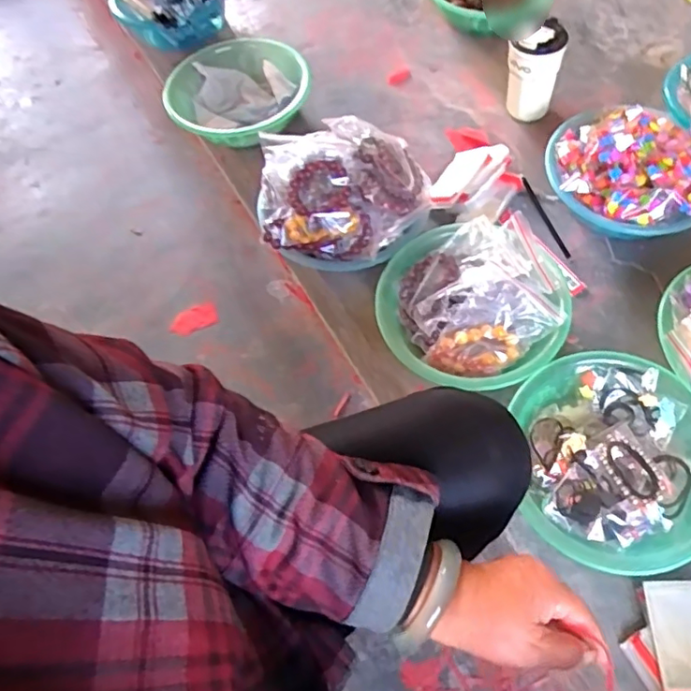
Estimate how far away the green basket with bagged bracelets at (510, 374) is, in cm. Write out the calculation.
Endpoints: (374, 307), (572, 307)
True size ≈ 25.3 cm
Apparent size = 572 - 374 = 198 px
Focal length ≈ 570 px
Depth = focal length × true size / apparent size = 570 × 25.3 / 198 = 72.8 cm
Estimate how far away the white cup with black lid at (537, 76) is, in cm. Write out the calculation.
Endpoints: (551, 17), (520, 122)
True size ≈ 17.3 cm
Apparent size = √((551 - 520)² + (122 - 17)²) = 109 px
Depth = focal length × true size / apparent size = 570 × 17.3 / 109 = 90.5 cm
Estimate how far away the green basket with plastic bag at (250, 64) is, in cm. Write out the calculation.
Endpoints: (162, 92), (310, 92)
True size ≈ 24.7 cm
Apparent size = 310 - 162 = 148 px
Depth = focal length × true size / apparent size = 570 × 24.7 / 148 = 95.1 cm
